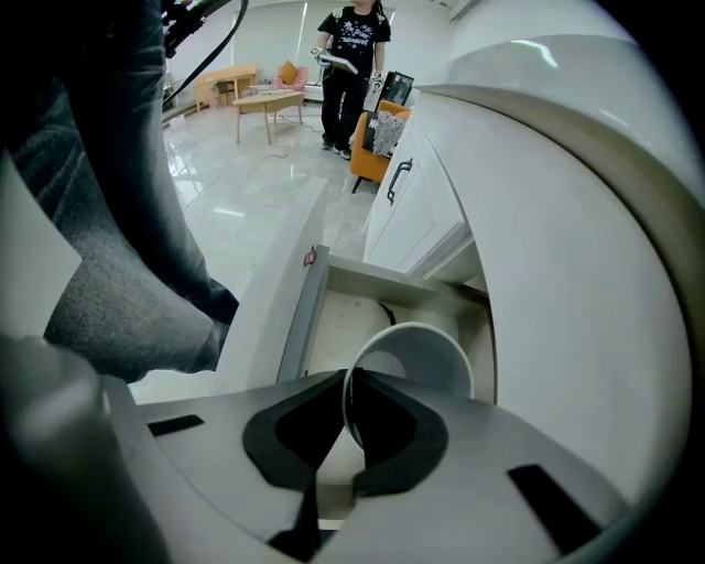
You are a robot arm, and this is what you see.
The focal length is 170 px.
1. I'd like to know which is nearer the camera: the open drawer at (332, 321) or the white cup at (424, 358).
The white cup.
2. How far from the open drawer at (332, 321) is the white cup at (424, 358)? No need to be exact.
5 inches.
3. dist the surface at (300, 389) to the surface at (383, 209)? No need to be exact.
22 inches.
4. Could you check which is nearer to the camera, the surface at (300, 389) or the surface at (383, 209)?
The surface at (300, 389).
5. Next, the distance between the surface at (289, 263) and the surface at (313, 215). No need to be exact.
2 inches.
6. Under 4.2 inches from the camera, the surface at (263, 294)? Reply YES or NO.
YES.
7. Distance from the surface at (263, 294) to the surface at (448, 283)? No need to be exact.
8 inches.
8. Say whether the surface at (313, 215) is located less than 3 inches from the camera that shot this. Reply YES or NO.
NO.
